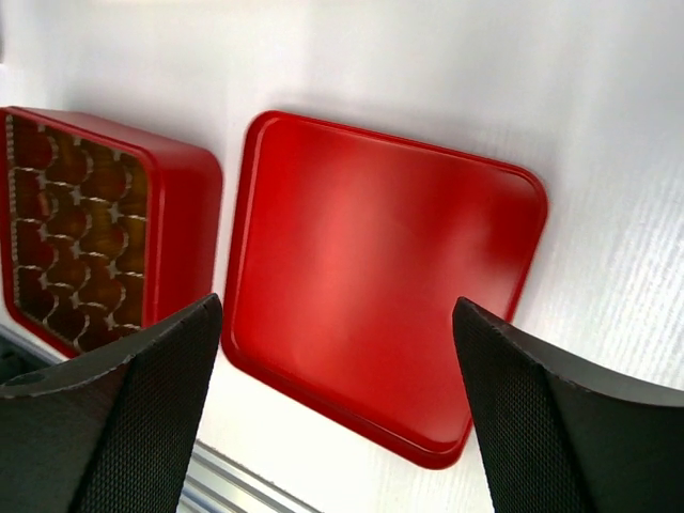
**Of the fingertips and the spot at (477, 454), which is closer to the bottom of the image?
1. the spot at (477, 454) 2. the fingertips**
1

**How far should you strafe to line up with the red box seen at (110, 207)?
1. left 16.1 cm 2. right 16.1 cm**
1

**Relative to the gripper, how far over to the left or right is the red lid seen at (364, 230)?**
right 1.5 cm

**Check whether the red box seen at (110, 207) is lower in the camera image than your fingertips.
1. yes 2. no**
2

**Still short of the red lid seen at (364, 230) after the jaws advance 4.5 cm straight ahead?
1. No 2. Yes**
2

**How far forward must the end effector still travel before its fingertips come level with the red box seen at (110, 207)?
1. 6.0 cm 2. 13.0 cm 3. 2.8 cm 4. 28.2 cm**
2

